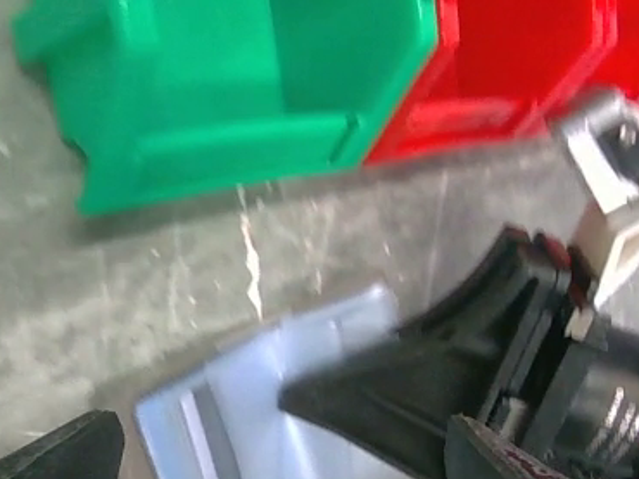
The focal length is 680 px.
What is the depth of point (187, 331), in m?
0.274
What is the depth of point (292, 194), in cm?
30.1
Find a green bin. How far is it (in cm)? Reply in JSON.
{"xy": [215, 54], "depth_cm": 26.7}
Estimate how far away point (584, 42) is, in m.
0.302
